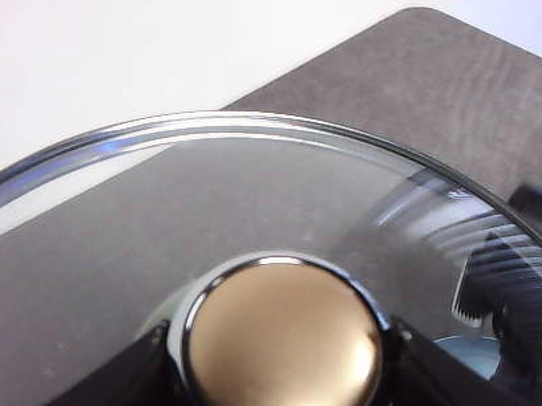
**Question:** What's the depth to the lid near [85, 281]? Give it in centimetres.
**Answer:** I'd say 72.2 centimetres.

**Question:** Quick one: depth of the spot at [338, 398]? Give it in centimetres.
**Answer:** 10.2 centimetres.

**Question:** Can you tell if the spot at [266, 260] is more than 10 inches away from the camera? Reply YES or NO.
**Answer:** NO.

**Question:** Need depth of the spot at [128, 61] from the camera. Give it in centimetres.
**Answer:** Roughly 79.9 centimetres.

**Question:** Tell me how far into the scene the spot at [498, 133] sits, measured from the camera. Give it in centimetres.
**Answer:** Somewhere near 90.4 centimetres.

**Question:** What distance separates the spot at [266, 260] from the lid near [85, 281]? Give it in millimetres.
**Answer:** Around 650 millimetres.

